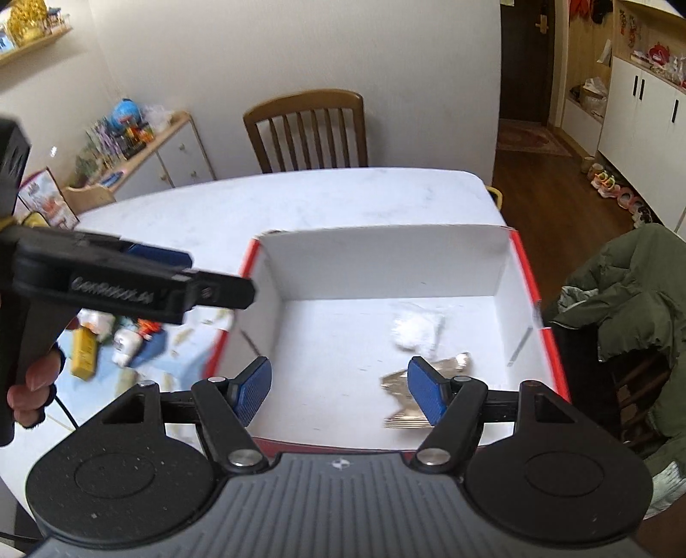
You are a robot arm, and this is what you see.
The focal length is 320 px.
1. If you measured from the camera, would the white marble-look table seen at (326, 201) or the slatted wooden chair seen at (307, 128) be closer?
the white marble-look table
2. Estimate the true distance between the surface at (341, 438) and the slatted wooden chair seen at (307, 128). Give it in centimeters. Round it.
113 centimeters
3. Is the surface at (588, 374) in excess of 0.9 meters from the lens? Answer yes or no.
no
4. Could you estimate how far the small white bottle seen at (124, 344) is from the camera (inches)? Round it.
15 inches
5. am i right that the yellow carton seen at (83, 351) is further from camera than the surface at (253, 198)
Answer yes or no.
no
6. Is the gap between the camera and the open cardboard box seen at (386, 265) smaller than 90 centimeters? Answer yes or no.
yes
